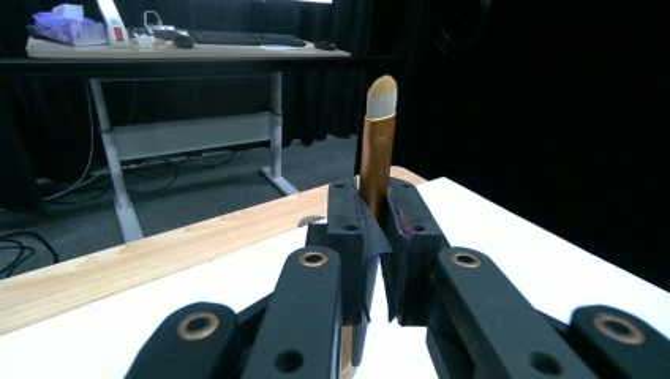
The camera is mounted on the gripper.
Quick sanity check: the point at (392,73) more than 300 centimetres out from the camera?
No.

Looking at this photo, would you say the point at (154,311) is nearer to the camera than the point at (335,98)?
Yes.

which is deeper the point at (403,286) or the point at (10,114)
The point at (10,114).

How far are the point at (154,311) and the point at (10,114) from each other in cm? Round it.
125 centimetres.

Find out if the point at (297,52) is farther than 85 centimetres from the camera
Yes.

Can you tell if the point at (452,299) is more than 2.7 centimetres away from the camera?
Yes.

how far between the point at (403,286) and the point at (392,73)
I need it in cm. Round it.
140 centimetres.

